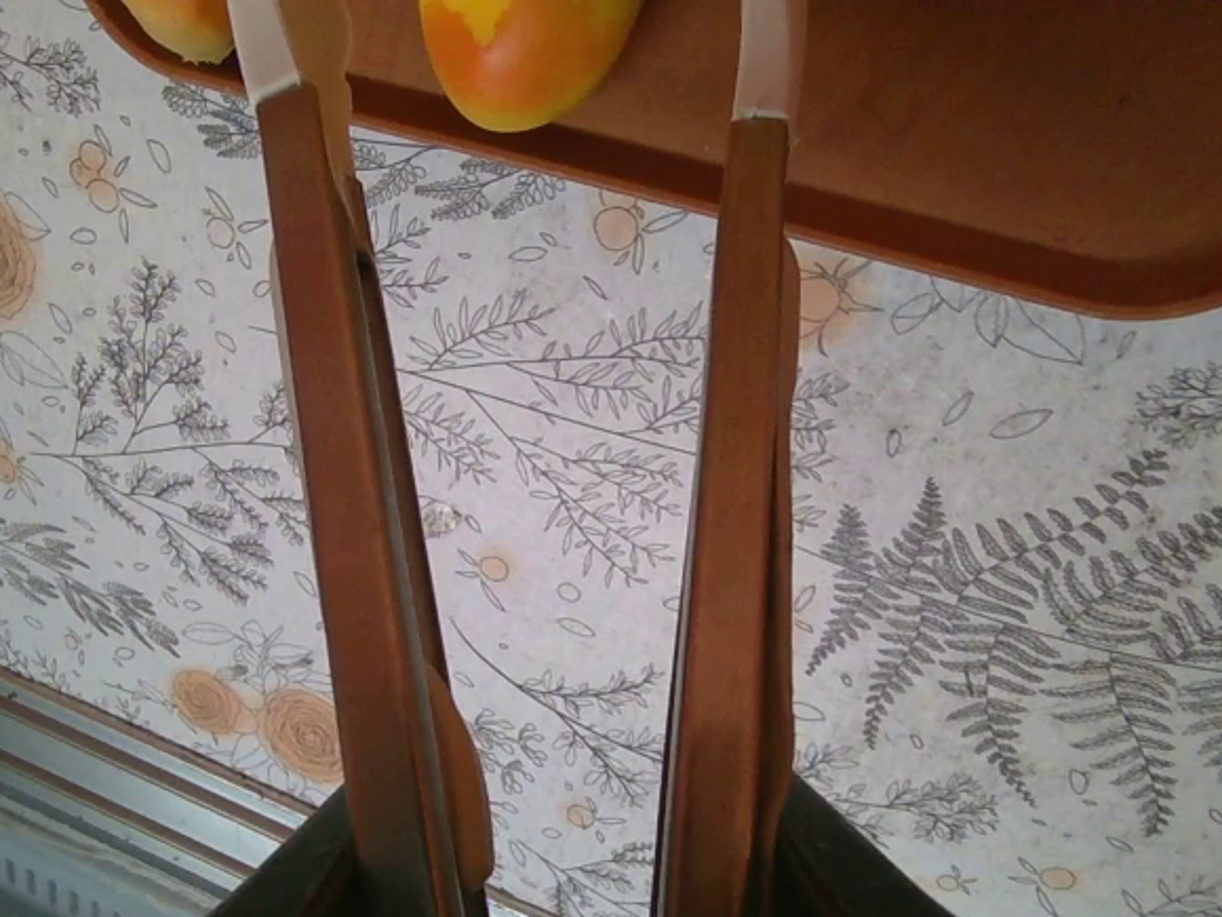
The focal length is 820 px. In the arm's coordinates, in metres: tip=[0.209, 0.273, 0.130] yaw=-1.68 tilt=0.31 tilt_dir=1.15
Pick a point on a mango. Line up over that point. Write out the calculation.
Mango: at (529, 43)
Where the gripper would land: (703, 469)
Gap right in the image ≈ -0.030 m
Gap up in the image ≈ 0.090 m
Image right, in the arm's axes = (cos(yaw), sin(yaw)) = (cos(-1.68), sin(-1.68)) = (-0.109, -0.994)
Image up, in the arm's axes = (-sin(yaw), cos(yaw)) = (0.994, -0.109)
Move = gap right * image right + gap up * image up = -0.030 * (-0.109, -0.994) + 0.090 * (0.994, -0.109) = (0.093, 0.020) m
Goal = tip + move = (0.209, 0.273) + (0.093, 0.020) = (0.302, 0.293) m
Length of the move = sqrt(0.093^2 + 0.020^2) = 0.095 m
Lined up already (within 0.02 m)? 0.095 >= 0.02, so no
